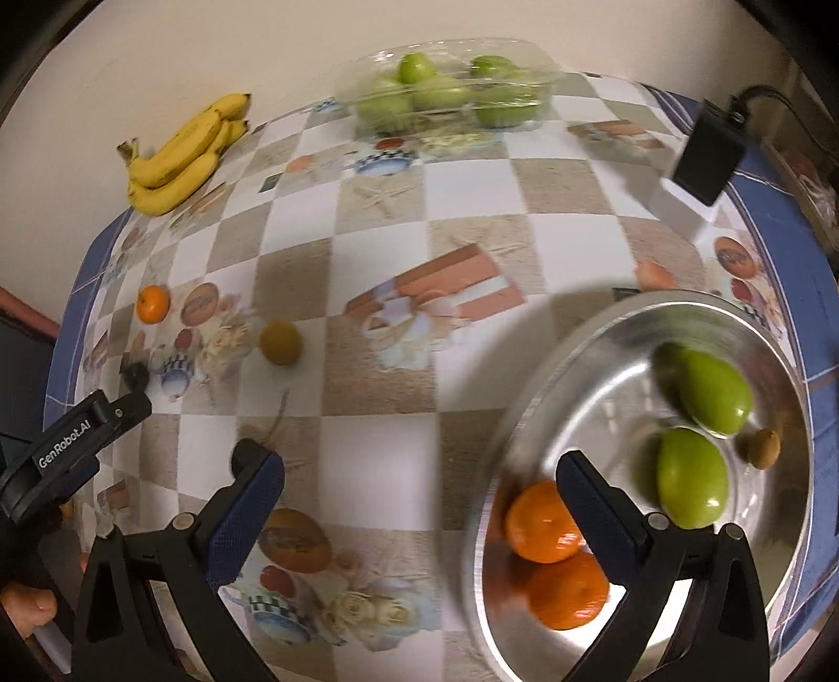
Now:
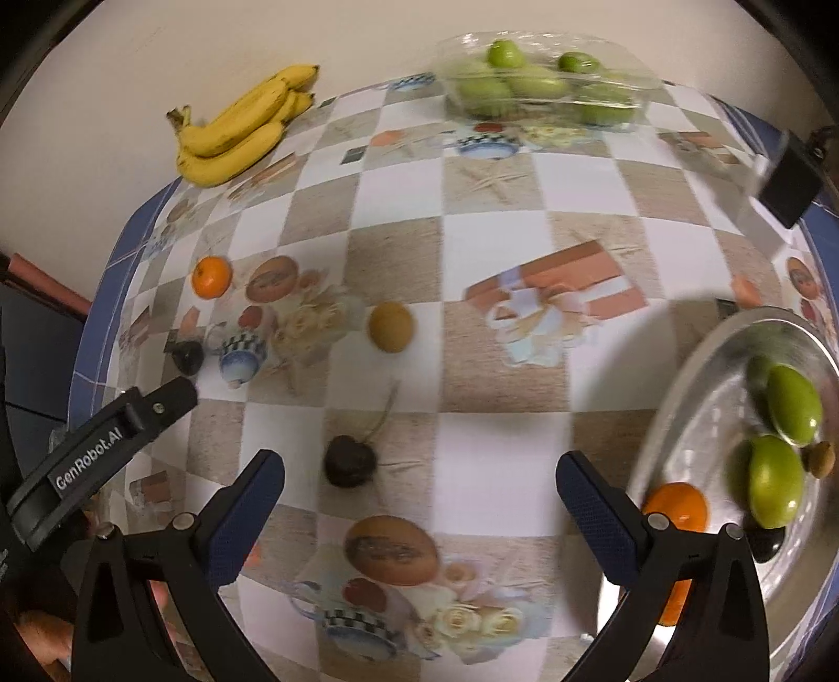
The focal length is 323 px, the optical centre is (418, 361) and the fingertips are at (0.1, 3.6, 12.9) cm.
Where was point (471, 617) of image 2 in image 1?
[364, 604]
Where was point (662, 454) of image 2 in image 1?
[529, 452]
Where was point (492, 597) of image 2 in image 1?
[380, 586]
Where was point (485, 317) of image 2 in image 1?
[360, 328]
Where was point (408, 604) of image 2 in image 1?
[311, 590]
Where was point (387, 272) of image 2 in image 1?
[285, 292]
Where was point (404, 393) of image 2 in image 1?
[292, 400]
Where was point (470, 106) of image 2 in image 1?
[369, 126]
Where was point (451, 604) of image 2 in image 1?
[346, 591]
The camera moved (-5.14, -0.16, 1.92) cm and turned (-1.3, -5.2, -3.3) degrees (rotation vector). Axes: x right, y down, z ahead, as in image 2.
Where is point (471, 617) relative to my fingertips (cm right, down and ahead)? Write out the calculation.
Same point in image 1: (364, 604)
Lens distortion: too large to triangulate
Estimated depth: about 12.6 cm
Right of the camera: about 2.7 cm
Down from the camera: about 13.2 cm
From the fingertips = (right, down, depth) - fingertips = (2.7, 13.2, 12.6) - (0.1, 3.6, 12.9) = (2.6, 9.6, -0.3) cm
If I closed now, would that point be between the fingertips? no
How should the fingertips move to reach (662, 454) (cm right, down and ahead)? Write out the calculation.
Same point in image 1: (529, 452)
Lens distortion: too large to triangulate
Estimated depth: about 11.1 cm
Right of the camera: about 11.1 cm
Down from the camera: about 4.2 cm
From the fingertips = (right, down, depth) - fingertips = (11.1, 4.2, 11.1) - (0.1, 3.6, 12.9) = (11.0, 0.6, -1.8) cm
If I closed now, would that point be between the fingertips? no
